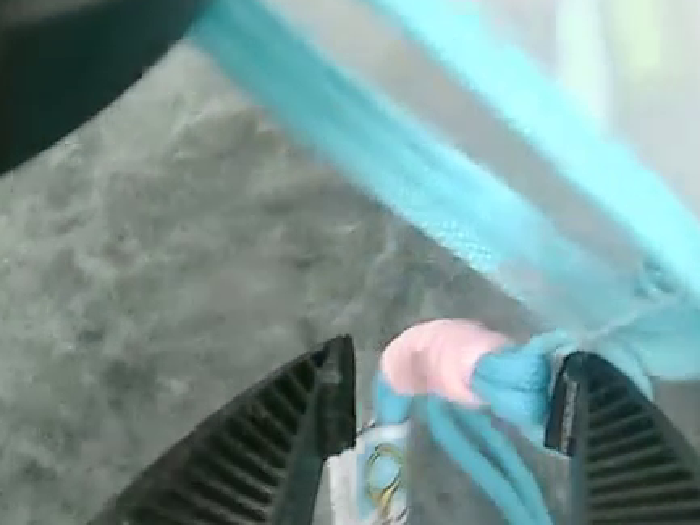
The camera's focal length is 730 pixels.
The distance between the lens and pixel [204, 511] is 9.1 centimeters.
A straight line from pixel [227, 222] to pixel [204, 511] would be 12.0 centimeters long.
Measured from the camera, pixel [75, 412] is 18.9 centimeters away.
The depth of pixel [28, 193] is 20.4 centimeters.
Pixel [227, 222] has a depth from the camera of 20.2 centimeters.
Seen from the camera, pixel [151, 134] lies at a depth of 20.9 centimeters.
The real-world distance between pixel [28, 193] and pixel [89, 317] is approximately 3.9 centimeters.
